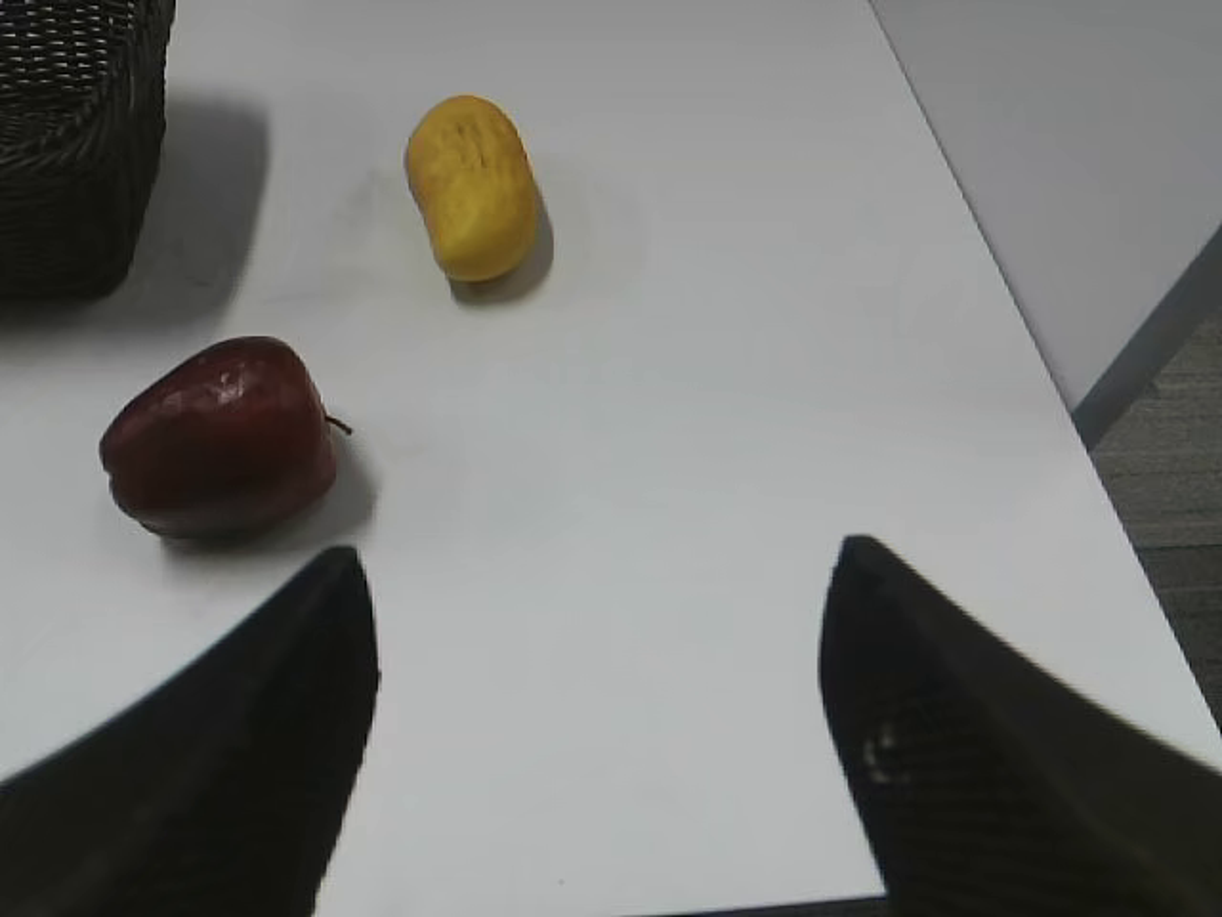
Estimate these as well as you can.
The breadth of the orange-yellow fruit is about six centimetres.
The real-world distance between the orange-yellow fruit at (x=472, y=186) and the red apple at (x=220, y=436) is approximately eighteen centimetres.
The depth of the orange-yellow fruit is forty-six centimetres.
Edge to edge, the red apple spans eight centimetres.
